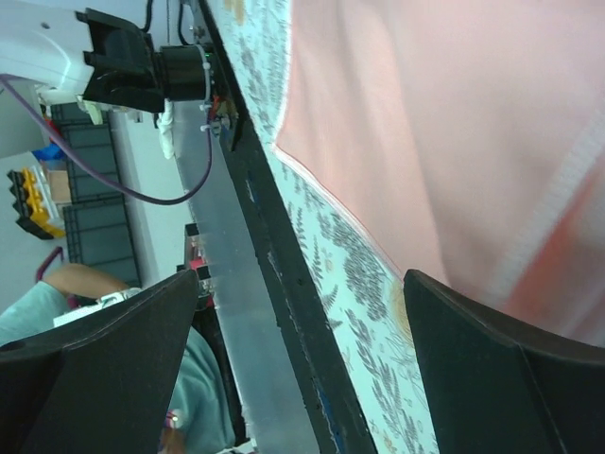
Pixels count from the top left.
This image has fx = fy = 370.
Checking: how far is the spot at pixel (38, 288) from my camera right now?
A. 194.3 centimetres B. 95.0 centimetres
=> B.
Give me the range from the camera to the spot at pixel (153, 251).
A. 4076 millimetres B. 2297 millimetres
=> B.
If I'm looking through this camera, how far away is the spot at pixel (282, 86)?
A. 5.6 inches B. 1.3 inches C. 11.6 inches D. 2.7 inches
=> C.
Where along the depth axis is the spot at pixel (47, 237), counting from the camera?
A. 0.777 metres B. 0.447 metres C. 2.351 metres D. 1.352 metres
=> C.
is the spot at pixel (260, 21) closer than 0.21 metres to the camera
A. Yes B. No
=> B.
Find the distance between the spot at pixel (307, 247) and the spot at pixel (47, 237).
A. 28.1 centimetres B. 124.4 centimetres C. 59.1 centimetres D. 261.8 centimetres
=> D.
